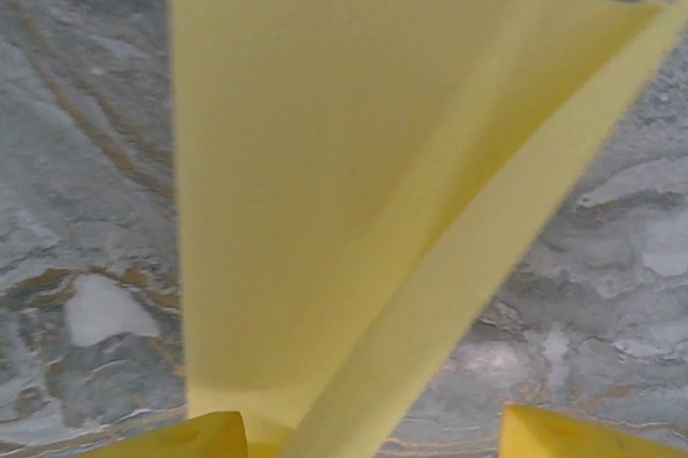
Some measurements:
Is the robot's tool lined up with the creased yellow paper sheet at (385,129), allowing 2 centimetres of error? No.
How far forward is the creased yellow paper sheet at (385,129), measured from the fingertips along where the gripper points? Roughly 0.030 metres.
